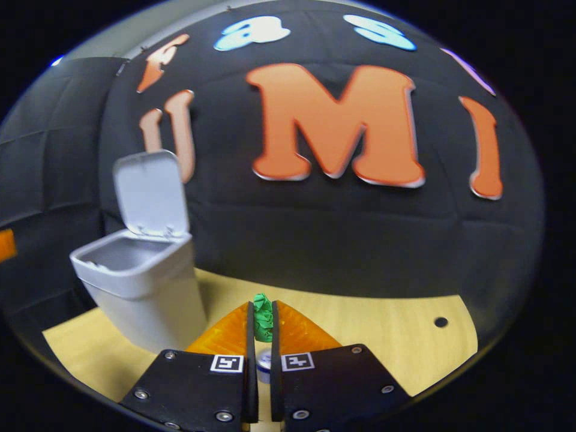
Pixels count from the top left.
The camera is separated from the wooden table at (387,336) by 37.7 cm.
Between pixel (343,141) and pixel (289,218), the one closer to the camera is pixel (343,141).
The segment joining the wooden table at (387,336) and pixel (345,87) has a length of 71.6 cm.
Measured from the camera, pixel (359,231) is 47.3 cm away.
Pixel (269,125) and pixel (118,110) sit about 47.7 cm from each other.
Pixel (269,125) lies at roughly 38.9 cm from the camera.
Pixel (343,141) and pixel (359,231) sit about 25.4 cm from each other.
